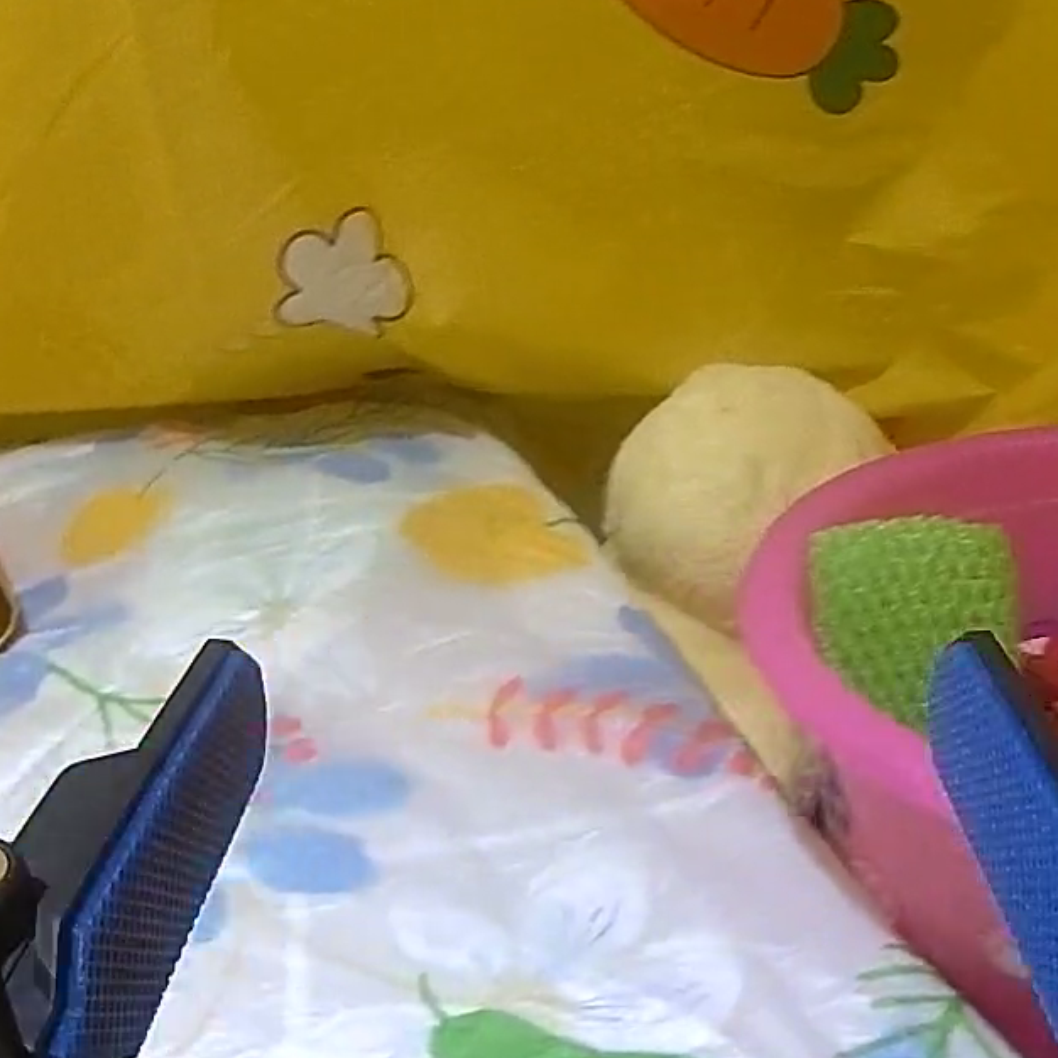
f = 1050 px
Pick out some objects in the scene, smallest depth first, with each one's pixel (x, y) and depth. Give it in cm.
1. green knitted cloth: [886, 597], 28.4 cm
2. cream plush toy: [692, 490], 45.8 cm

